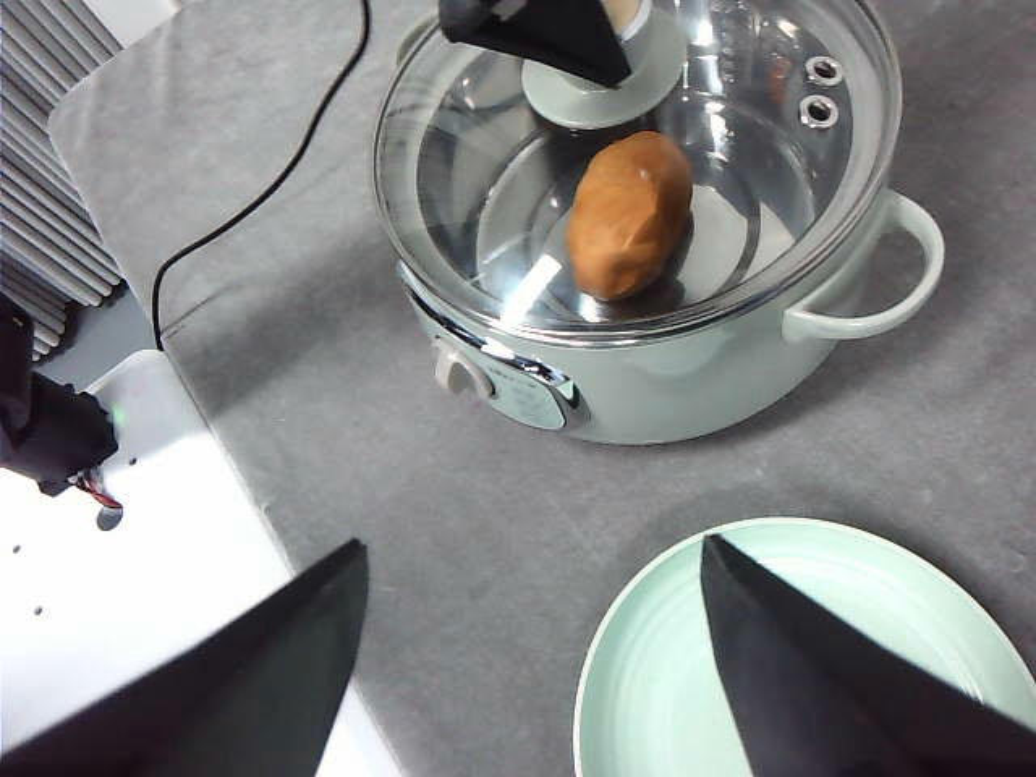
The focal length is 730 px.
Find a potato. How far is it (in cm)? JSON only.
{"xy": [632, 209], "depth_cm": 36.0}
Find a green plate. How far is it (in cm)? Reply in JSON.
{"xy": [653, 713], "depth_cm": 35.4}
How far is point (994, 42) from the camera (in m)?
0.471
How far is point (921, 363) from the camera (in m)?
0.398
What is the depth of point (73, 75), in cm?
124.3
